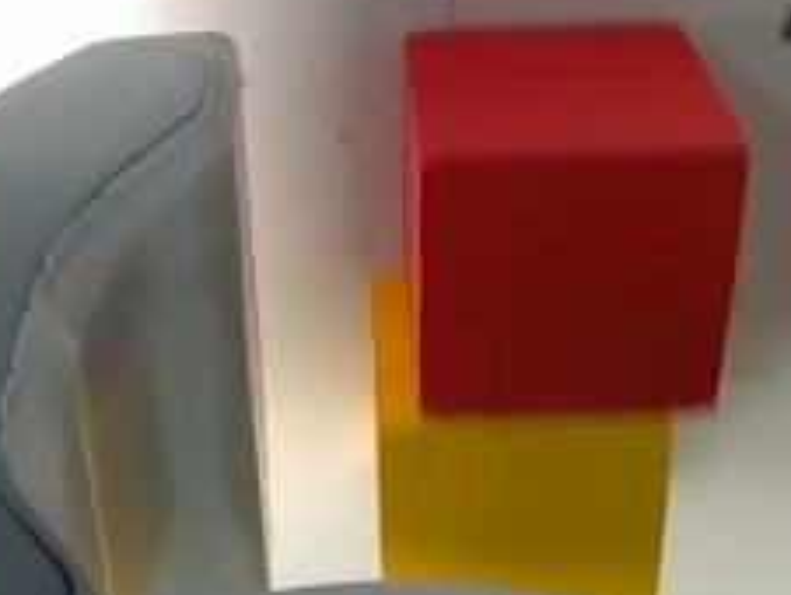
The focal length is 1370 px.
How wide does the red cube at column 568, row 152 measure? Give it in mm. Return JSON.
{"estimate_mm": 41}

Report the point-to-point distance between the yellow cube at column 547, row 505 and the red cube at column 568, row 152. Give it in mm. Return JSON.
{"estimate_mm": 59}

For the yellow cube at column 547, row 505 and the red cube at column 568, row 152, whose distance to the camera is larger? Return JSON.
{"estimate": "yellow cube"}

